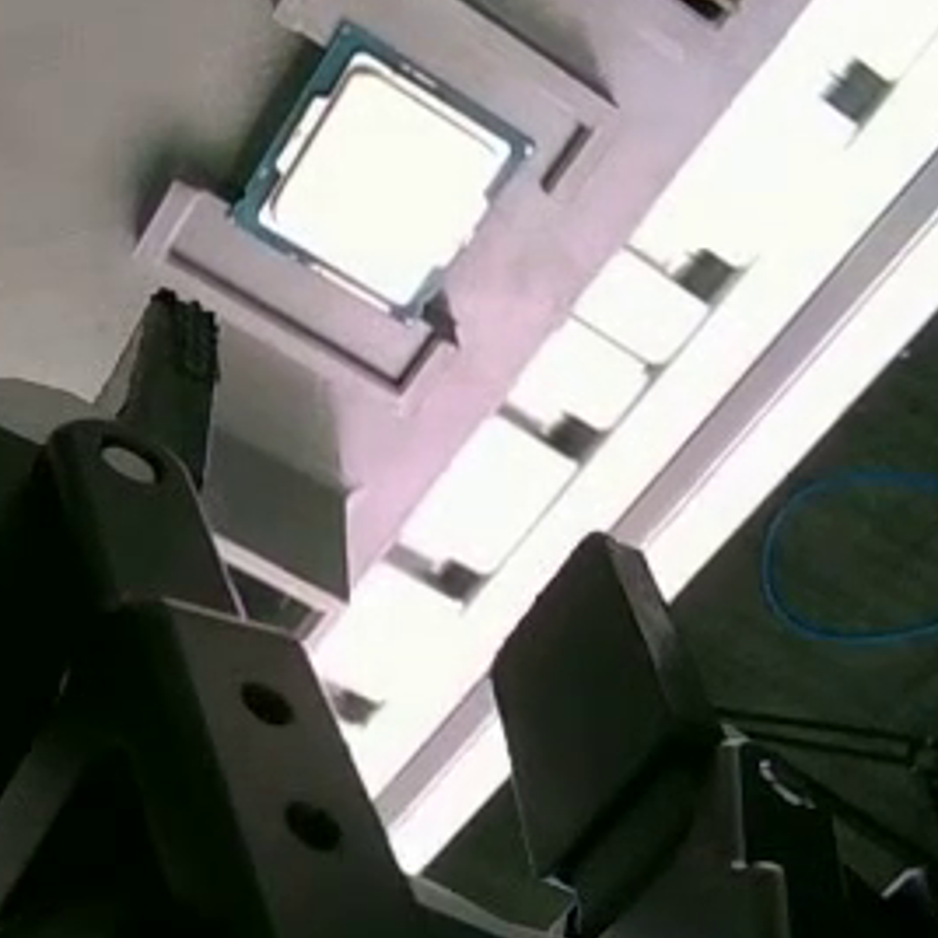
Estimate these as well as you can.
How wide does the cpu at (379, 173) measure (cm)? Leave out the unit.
3.6
